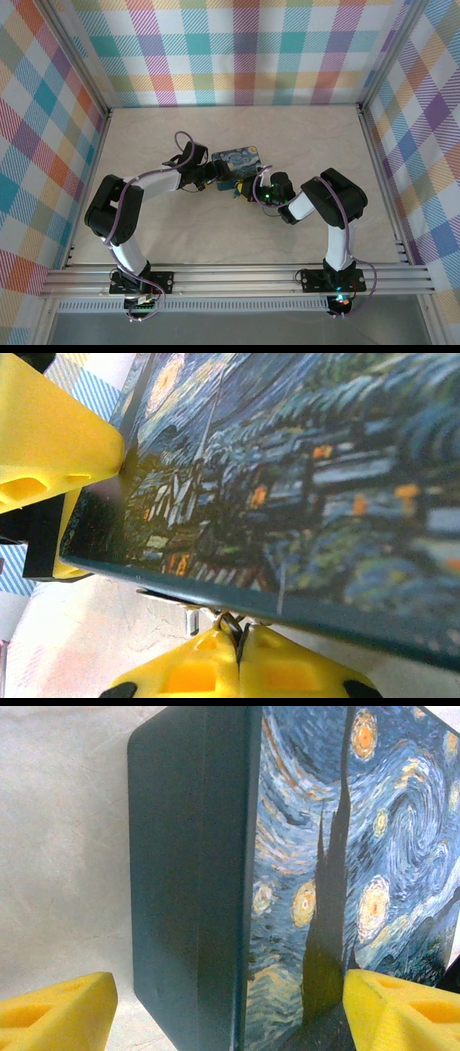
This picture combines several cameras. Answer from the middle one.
<question>Where along the depth axis is the point at x=61, y=400, counting from the camera, in cm?</question>
<answer>Estimated at 8.7 cm.</answer>
<question>Depth of the key at x=234, y=626 from the viewer, in cm?</question>
<answer>It's 8.8 cm away.</answer>
<question>How far from the camera would you say the point at x=25, y=616 is, in cm?</question>
<answer>The depth is 53.5 cm.</answer>
<question>Depth of the point at x=169, y=670 from the viewer, in cm?</question>
<answer>The camera is 7.0 cm from the point at x=169, y=670.</answer>
<question>What distance is the point at x=13, y=399 from the camera at, in cm?</question>
<answer>Roughly 7.8 cm from the viewpoint.</answer>
<question>From where this photo was taken, how far away is the point at x=140, y=440, in cm?</question>
<answer>I'd estimate 9.3 cm.</answer>
<question>Is the point at x=94, y=447 nearer than 20 cm to the camera or not? Write 1 for yes and 0 for no.</question>
<answer>1</answer>
<question>I'd like the distance from the camera to the point at x=150, y=438. Measure in cm.</question>
<answer>It's 8.8 cm away.</answer>
